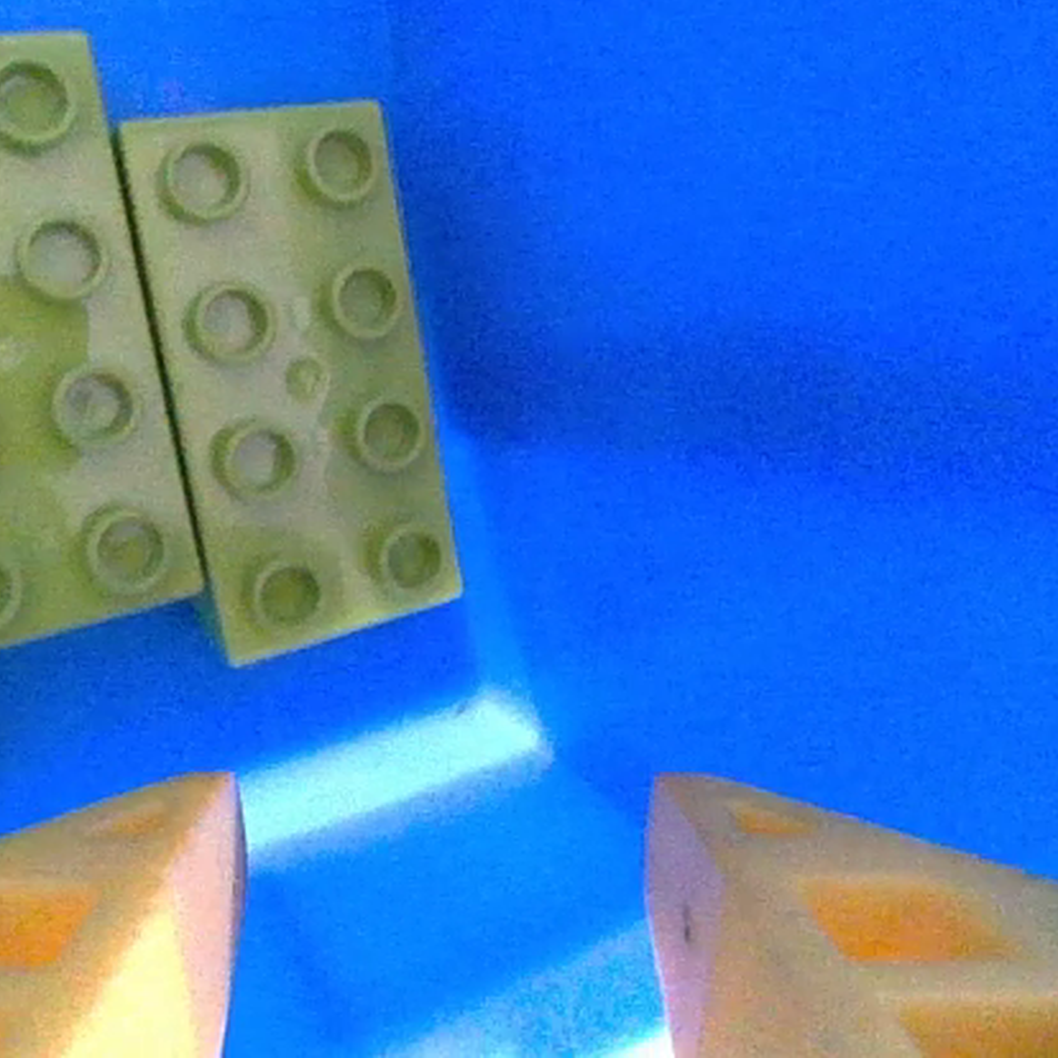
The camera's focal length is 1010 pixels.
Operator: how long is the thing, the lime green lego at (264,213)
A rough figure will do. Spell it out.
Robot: six centimetres
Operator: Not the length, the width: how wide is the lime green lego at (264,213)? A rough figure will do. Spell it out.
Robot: three centimetres
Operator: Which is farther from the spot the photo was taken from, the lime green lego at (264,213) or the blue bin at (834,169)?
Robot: the lime green lego
